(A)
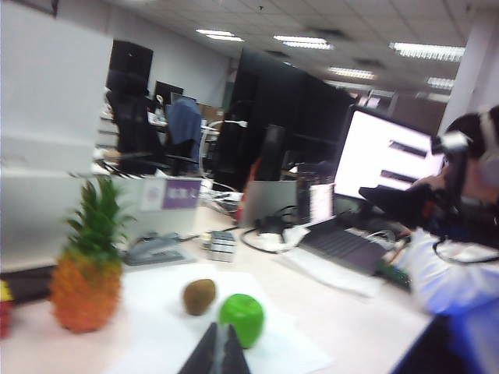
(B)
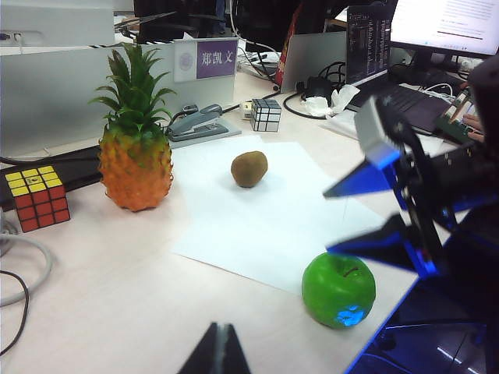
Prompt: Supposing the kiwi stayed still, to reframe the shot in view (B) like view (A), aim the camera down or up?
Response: up

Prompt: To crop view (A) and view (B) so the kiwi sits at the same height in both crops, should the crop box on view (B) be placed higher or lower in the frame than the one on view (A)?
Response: higher

